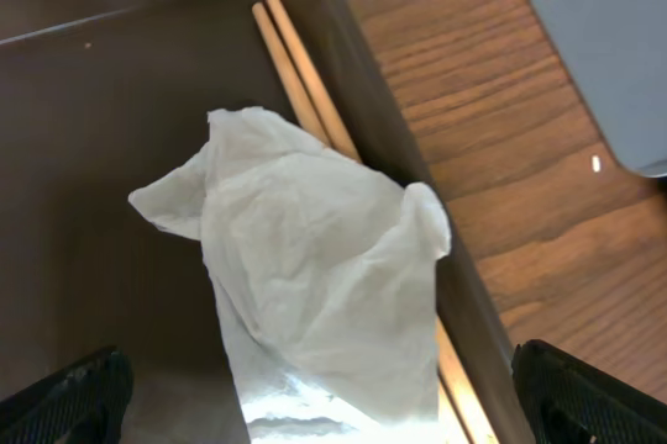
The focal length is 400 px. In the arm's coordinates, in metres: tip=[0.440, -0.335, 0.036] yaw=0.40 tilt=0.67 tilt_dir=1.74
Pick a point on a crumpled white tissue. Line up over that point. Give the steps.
Crumpled white tissue: pixel (310, 271)
Going straight down, the gripper lands at: (314, 358)
Gap right in the picture ≈ 0.000 m
Gap up in the picture ≈ 0.023 m
Picture right, in the arm's axes = (cos(yaw), sin(yaw)) = (cos(0.40), sin(0.40)) = (0.921, 0.389)
Picture up, in the arm's axes = (-sin(yaw), cos(yaw)) = (-0.389, 0.921)
Move = gap right × picture right + gap up × picture up = 0.000 × (0.921, 0.389) + 0.023 × (-0.389, 0.921) = (-0.009, 0.021) m
Target = tip + move = (0.440, -0.335) + (-0.009, 0.021) = (0.431, -0.314) m
Distance to move = √((-0.009)² + 0.021²) = 0.023 m
Lined up before the move (within 0.02 m)? 0.023 ≥ 0.02, so no
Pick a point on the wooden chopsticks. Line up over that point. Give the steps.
Wooden chopsticks: pixel (295, 74)
Going straight down, the gripper lands at: (314, 358)
Gap right in the picture ≈ -0.005 m
Gap up in the picture ≈ 0.092 m
Picture right, in the arm's axes = (cos(yaw), sin(yaw)) = (cos(0.40), sin(0.40)) = (0.921, 0.389)
Picture up, in the arm's axes = (-sin(yaw), cos(yaw)) = (-0.389, 0.921)
Move = gap right × picture right + gap up × picture up = -0.005 × (0.921, 0.389) + 0.092 × (-0.389, 0.921) = (-0.040, 0.083) m
Target = tip + move = (0.440, -0.335) + (-0.040, 0.083) = (0.400, -0.252) m
Distance to move = √((-0.040)² + 0.083²) = 0.092 m
Lined up before the move (within 0.02 m)? 0.092 ≥ 0.02, so no
